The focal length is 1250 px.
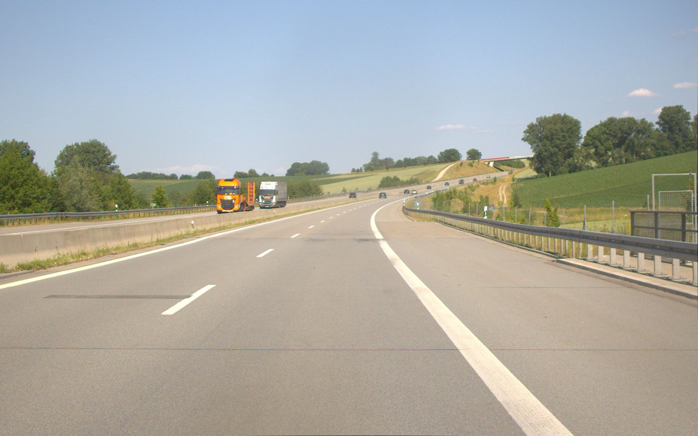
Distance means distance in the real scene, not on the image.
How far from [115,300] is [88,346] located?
5.86 m

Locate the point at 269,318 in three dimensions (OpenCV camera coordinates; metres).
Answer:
(-1.01, 1.36, 16.25)

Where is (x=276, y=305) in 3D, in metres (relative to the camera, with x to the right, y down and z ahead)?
(-1.03, 1.33, 18.15)

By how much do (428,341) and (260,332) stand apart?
2.09 meters

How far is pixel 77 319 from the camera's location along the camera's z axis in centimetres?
1595

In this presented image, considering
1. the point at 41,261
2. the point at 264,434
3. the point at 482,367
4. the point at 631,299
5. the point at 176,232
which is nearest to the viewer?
the point at 264,434

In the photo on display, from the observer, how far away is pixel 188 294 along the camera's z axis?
19943 millimetres

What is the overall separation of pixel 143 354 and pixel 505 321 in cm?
540

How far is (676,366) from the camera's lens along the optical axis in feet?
37.7

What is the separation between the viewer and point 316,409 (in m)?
9.28

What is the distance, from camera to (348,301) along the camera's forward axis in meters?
19.0

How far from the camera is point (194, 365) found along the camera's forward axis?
1165 centimetres

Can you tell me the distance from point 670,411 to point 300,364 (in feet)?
12.6

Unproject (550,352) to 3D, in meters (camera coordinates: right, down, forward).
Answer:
(2.08, 1.41, 12.69)

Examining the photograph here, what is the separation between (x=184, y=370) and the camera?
441 inches

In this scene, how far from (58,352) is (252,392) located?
327 cm

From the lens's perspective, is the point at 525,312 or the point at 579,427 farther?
the point at 525,312

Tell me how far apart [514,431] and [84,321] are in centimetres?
863

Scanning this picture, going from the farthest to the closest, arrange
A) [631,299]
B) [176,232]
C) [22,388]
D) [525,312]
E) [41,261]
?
[176,232] > [41,261] > [631,299] > [525,312] > [22,388]

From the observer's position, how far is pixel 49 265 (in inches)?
1095

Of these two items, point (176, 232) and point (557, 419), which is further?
point (176, 232)

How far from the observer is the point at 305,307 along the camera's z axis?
58.2ft

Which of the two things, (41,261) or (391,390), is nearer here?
(391,390)
